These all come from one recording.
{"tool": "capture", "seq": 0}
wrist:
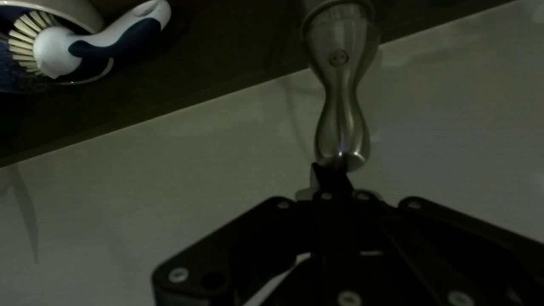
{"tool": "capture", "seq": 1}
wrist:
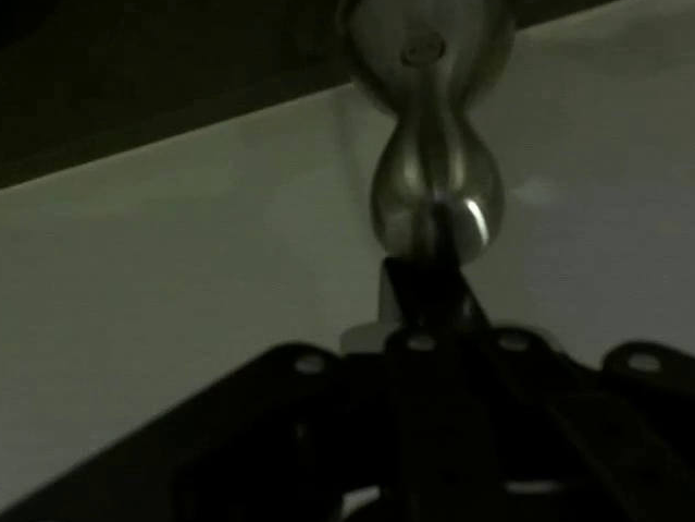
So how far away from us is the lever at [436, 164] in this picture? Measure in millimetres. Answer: Approximately 173 mm
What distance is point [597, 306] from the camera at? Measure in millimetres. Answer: Approximately 310 mm
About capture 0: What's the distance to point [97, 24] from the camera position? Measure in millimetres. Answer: Approximately 310 mm
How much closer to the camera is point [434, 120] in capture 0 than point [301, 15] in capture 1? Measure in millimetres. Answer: 75 mm
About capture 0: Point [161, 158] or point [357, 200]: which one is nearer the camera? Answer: Point [357, 200]
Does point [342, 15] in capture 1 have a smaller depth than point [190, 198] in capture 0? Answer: Yes
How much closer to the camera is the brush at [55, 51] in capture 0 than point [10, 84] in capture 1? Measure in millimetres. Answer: 69 mm
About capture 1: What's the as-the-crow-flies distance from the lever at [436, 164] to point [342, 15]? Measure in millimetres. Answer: Approximately 78 mm
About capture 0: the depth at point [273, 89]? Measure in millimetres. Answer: Approximately 331 mm
